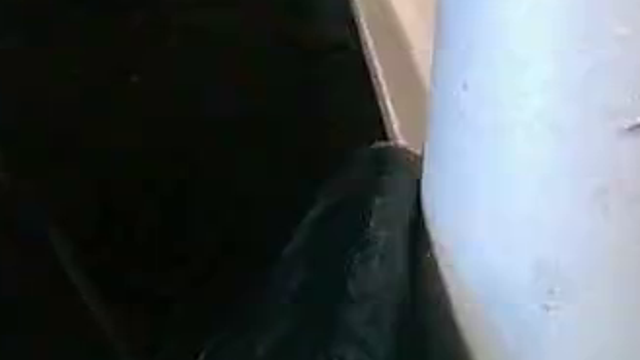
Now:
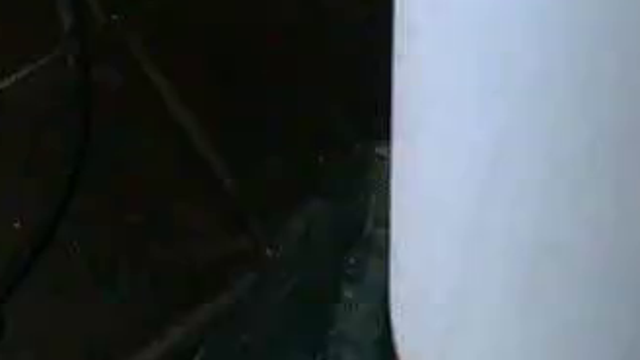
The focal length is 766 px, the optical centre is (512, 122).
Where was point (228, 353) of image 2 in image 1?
on the gripper
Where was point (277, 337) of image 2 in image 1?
on the gripper
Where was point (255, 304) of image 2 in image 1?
on the gripper
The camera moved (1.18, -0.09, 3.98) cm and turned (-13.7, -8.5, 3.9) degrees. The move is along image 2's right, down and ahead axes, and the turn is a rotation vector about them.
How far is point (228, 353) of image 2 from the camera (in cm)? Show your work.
Match in image 1: it moves with the camera, so can't triangulate
Depth: about 6.8 cm
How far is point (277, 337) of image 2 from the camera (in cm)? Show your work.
Match in image 1: it moves with the camera, so can't triangulate
Depth: about 7.0 cm
